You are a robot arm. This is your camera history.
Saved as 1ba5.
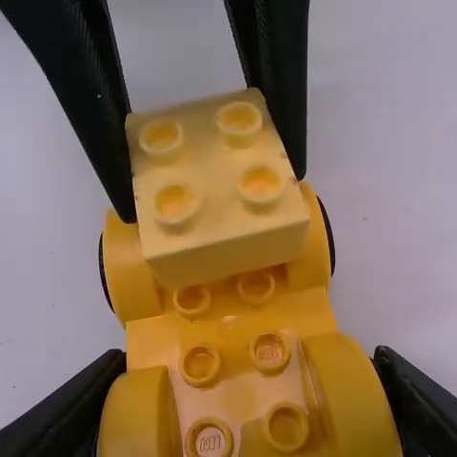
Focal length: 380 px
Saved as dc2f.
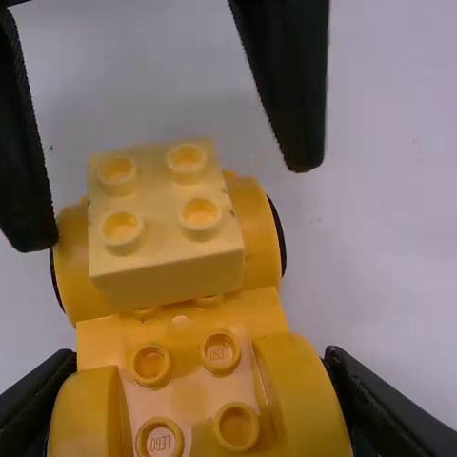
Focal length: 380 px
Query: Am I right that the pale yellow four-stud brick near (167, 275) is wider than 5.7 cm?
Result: no
